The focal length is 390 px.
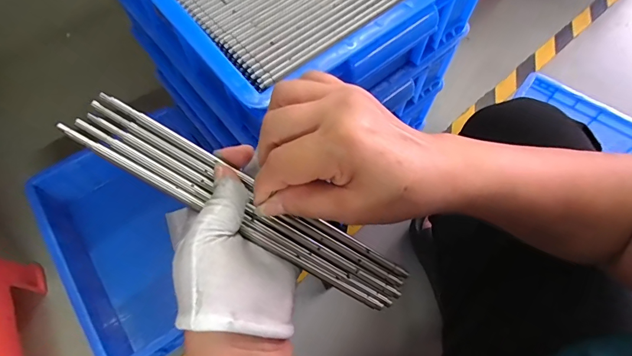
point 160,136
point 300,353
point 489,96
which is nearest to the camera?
point 160,136

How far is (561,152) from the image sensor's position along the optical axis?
30.1 centimetres

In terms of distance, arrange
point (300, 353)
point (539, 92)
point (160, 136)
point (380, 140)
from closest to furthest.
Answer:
point (380, 140)
point (160, 136)
point (300, 353)
point (539, 92)

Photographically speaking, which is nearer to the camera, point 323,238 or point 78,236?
point 323,238

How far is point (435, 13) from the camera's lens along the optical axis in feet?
1.212

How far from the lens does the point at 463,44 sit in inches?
39.44

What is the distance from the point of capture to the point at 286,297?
9.69 inches

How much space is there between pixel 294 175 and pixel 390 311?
600 mm

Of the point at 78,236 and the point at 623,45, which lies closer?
the point at 78,236

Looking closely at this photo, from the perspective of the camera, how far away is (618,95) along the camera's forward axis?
111.8cm

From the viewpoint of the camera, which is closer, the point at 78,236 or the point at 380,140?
the point at 380,140

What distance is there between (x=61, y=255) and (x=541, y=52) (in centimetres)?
113.8

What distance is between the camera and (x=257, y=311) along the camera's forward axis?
23.0 cm

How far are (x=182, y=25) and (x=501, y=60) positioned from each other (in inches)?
36.76

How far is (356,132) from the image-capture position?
0.688 ft

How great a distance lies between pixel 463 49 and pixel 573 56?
28.2 centimetres

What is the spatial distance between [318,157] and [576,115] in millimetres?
822

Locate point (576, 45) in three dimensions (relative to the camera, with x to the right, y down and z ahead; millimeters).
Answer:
(658, -335, 989)

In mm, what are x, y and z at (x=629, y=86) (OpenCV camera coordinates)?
(875, -256, 1091)

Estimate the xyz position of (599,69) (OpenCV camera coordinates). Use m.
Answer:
(0.758, -0.290, 1.046)

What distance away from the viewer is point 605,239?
0.949 ft

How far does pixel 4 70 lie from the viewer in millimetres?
960

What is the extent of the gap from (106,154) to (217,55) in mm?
118
